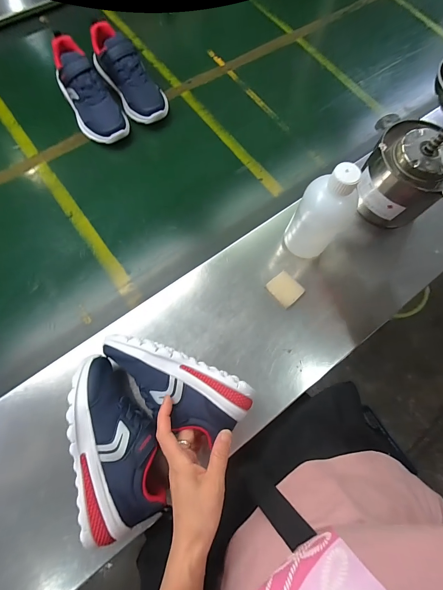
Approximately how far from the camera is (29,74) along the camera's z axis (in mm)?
701

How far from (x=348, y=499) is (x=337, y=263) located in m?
0.359

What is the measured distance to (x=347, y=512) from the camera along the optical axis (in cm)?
33.3

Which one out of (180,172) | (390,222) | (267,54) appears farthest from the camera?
(267,54)

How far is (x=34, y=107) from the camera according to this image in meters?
0.683

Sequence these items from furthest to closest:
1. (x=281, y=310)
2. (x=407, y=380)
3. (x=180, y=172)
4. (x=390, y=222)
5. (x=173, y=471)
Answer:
1. (x=407, y=380)
2. (x=180, y=172)
3. (x=390, y=222)
4. (x=281, y=310)
5. (x=173, y=471)

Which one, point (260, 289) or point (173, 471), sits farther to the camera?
point (260, 289)

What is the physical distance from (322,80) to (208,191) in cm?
43.8

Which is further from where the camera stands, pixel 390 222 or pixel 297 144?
pixel 297 144

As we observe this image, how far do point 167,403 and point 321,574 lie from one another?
0.703ft

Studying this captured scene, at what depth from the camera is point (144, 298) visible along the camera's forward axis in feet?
1.674

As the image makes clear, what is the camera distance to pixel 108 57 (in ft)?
1.885

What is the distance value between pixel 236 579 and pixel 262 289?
37.3 cm

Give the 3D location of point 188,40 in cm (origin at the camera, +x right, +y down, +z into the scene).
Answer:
(-10.3, -80.0, 91.3)

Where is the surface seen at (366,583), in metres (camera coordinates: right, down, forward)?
(0.110, 0.219, 0.221)

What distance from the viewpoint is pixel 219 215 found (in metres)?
0.583

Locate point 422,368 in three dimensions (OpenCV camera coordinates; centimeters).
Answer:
(82.2, 30.3, 119.2)

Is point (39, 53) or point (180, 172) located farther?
point (39, 53)

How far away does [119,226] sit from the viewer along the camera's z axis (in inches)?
21.81

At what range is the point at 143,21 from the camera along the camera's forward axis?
3.234 feet

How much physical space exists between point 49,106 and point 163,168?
1.169ft

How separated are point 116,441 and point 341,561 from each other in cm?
25.6

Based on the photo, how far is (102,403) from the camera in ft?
1.192
